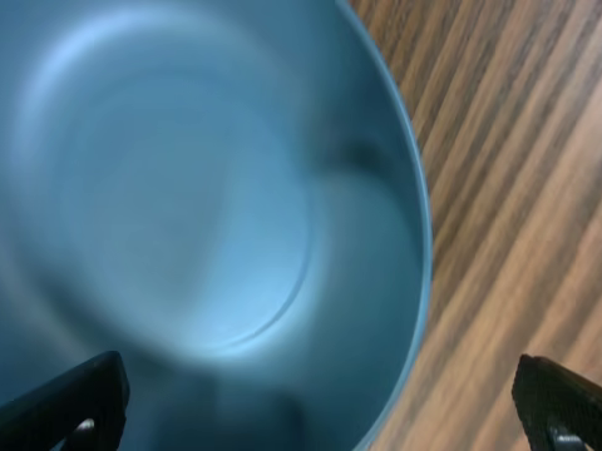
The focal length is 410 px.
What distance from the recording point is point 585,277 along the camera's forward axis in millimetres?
128

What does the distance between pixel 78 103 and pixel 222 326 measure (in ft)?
0.347

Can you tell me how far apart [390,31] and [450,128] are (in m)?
0.037

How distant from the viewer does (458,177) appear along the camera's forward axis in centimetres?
13.4

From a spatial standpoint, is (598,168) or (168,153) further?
(168,153)

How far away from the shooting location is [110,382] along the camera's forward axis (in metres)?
0.091

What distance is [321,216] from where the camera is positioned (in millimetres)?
148

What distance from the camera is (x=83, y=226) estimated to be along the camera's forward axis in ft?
0.585

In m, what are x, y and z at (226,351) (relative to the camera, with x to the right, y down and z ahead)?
(-0.031, 0.052, 0.172)

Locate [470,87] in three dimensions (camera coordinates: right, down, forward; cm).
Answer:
(5.5, -4.5, 12.7)

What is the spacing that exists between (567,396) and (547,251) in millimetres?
70

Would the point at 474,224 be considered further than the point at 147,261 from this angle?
No

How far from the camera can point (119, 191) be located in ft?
0.561

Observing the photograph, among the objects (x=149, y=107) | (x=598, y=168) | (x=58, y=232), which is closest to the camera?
(x=598, y=168)

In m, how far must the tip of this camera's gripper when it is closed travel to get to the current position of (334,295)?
0.054

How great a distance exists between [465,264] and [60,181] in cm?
16.5

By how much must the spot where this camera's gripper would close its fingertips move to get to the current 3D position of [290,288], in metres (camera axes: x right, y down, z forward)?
(-0.011, -0.010, 0.063)

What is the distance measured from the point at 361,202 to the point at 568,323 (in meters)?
0.083

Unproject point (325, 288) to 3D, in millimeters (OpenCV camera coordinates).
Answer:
(9, 23, 151)

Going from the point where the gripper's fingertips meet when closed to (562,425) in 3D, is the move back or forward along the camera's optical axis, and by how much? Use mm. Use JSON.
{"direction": "back", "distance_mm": 20}

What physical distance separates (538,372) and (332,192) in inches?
3.33

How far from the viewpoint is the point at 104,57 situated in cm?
15.9

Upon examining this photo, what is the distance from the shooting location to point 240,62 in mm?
144

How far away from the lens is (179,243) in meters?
0.168

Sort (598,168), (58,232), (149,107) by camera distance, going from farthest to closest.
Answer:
1. (58,232)
2. (149,107)
3. (598,168)

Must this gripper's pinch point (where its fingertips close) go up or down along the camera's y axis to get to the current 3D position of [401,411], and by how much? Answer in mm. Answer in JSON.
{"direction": "down", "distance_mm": 40}

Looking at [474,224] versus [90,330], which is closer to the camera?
[474,224]
